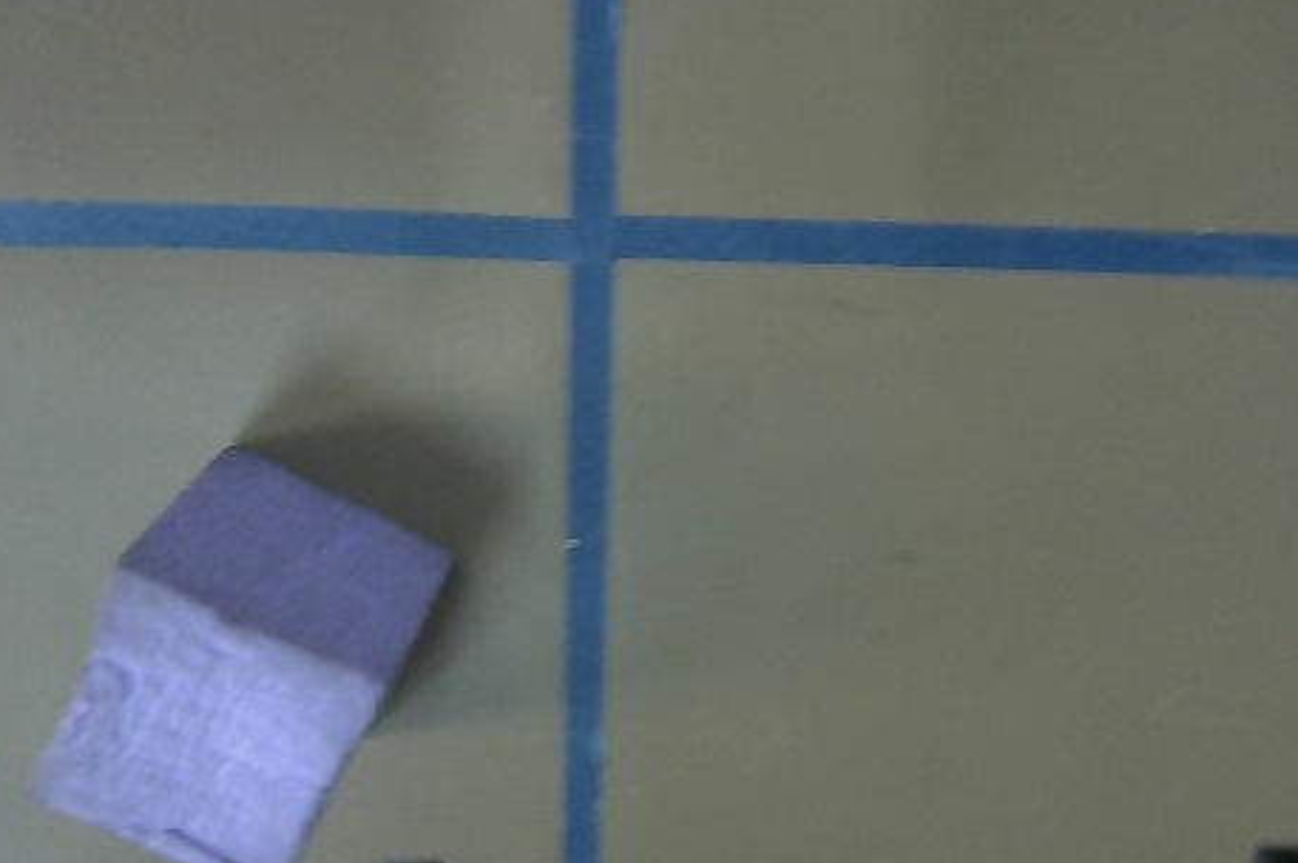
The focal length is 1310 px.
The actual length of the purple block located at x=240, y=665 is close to 3.3 inches.
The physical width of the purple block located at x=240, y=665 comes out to 2.2 inches.
